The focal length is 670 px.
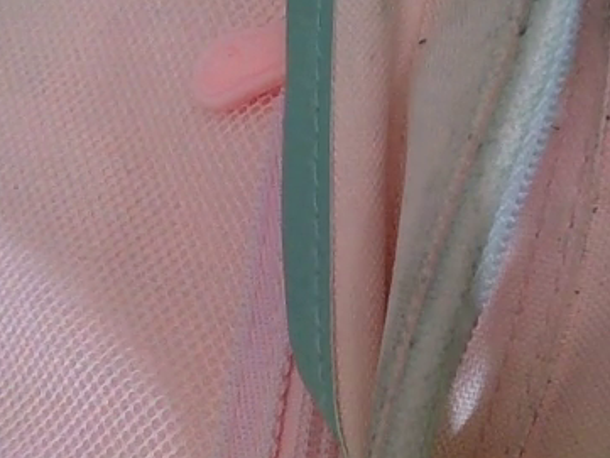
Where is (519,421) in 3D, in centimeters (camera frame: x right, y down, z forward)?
(3.2, 2.8, 9.4)

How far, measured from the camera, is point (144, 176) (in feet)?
0.42

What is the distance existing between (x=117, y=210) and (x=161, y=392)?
34 mm

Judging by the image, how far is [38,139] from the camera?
0.14 metres

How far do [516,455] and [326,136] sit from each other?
56 mm

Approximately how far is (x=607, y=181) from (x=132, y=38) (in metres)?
0.09

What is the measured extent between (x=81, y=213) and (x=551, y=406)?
8.9 centimetres

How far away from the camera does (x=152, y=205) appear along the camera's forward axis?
0.409ft

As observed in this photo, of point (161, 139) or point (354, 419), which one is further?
point (161, 139)

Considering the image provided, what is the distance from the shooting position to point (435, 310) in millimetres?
72

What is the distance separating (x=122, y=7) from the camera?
137mm

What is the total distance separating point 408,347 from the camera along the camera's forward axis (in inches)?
2.87

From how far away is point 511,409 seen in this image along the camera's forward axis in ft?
0.31

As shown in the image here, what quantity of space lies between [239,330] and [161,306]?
16mm

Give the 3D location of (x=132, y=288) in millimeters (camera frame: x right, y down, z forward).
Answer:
(-31, 11, 122)

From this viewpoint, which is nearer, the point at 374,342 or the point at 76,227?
the point at 374,342

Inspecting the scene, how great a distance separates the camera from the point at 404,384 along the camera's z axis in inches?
2.82

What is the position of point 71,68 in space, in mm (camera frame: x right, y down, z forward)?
(-46, -31, 137)

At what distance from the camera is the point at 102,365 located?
120 millimetres

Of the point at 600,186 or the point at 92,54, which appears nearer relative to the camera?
the point at 600,186

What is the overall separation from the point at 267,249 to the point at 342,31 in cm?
3.8
